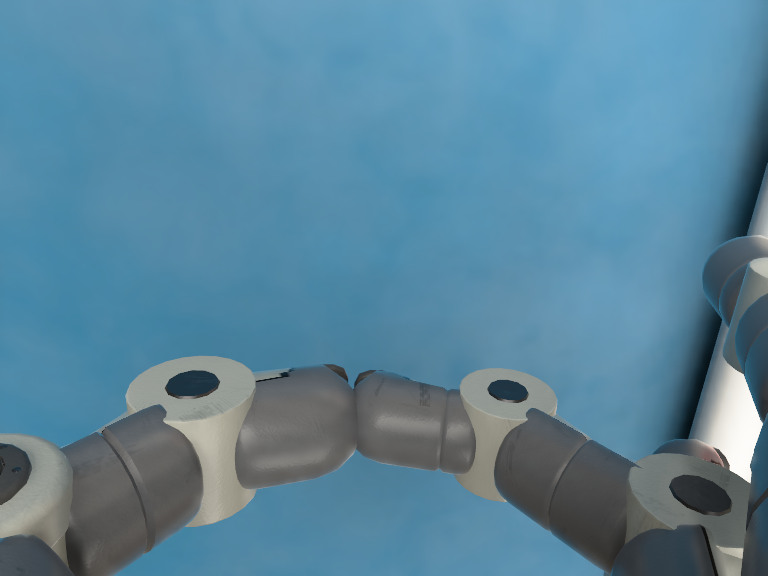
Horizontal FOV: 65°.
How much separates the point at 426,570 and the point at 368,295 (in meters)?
0.151

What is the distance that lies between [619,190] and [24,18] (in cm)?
21.4

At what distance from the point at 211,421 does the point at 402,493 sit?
0.599 ft

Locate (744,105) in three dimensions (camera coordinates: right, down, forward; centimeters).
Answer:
(12.9, -6.5, 21.5)

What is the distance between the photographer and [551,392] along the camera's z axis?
132mm

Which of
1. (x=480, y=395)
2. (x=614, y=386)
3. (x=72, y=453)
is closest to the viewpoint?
(x=72, y=453)

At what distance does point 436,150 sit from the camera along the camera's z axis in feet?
0.711

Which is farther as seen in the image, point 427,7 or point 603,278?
point 603,278

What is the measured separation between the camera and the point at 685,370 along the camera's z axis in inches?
10.13

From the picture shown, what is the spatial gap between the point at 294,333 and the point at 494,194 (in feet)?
0.315

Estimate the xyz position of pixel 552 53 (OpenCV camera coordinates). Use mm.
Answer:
(58, -80, 205)

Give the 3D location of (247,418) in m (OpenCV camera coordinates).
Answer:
(-0.027, 0.026, 0.120)

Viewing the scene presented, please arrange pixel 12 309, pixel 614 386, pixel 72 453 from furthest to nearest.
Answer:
pixel 614 386
pixel 12 309
pixel 72 453

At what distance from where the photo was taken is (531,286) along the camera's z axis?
0.239 m

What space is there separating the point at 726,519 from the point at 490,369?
0.056 metres

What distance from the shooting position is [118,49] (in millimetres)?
200

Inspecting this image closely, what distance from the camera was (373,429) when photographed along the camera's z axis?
0.129m

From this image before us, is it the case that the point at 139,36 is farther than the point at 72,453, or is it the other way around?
the point at 139,36

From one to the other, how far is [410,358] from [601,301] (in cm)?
8.1

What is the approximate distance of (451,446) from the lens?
12.7 centimetres

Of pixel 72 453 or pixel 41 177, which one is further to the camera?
pixel 41 177

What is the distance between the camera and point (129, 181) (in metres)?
0.217

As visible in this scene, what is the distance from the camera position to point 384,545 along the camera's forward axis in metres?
0.289
